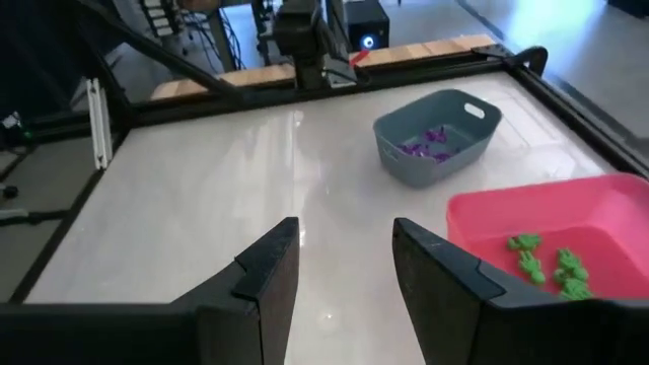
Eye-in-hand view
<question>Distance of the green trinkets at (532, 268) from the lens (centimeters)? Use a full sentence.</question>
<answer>The picture puts the green trinkets at (532, 268) at a depth of 31.1 cm.</answer>
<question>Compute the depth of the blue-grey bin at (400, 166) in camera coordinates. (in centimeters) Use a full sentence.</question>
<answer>The blue-grey bin at (400, 166) has a depth from the camera of 42.3 cm.</answer>
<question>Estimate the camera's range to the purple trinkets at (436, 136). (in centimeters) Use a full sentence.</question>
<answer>The camera is separated from the purple trinkets at (436, 136) by 47.7 cm.</answer>
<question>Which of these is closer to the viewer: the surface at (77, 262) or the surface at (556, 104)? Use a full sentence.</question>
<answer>From the camera's viewpoint, the closer of the surface at (77, 262) and the surface at (556, 104) is the surface at (77, 262).</answer>
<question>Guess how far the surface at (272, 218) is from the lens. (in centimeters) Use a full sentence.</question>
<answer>The camera is separated from the surface at (272, 218) by 42.0 cm.</answer>
